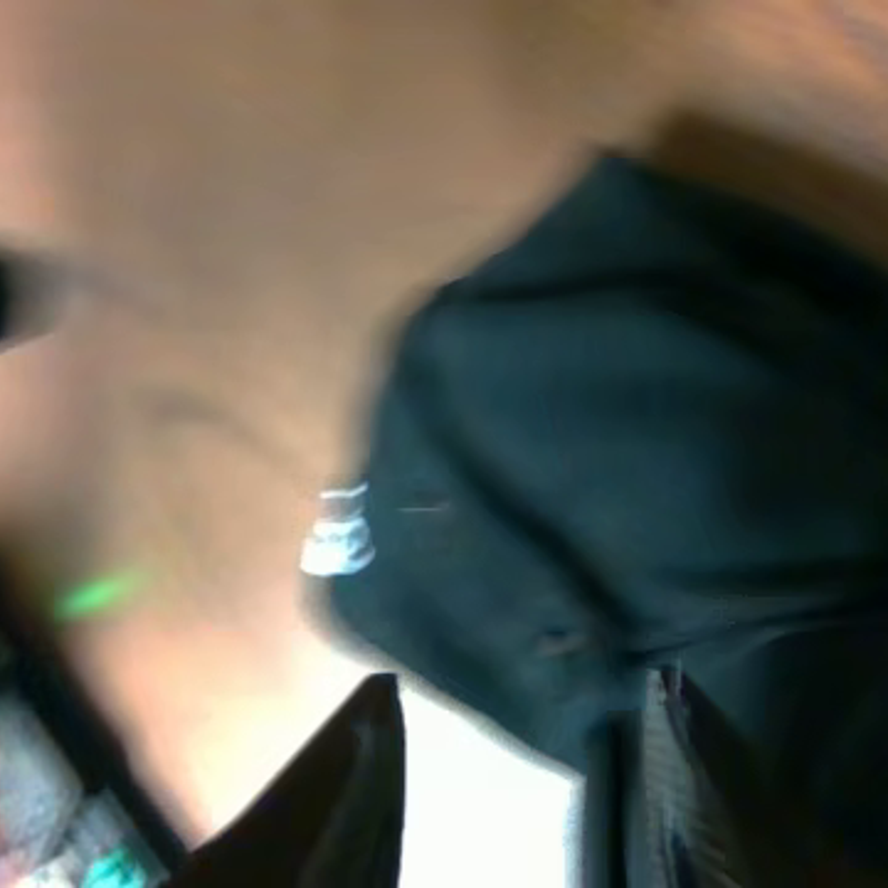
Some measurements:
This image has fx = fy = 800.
How far is the dark cloth located at (728, 479) in front of your fingers, counting only the gripper's forward direction? Roughly is fine. Tell me briefly.
About 7 cm along the axis.

The dark cloth located at (728, 479), relative to the gripper: left side or right side? Tell me briefly.
Right, judging by the image.

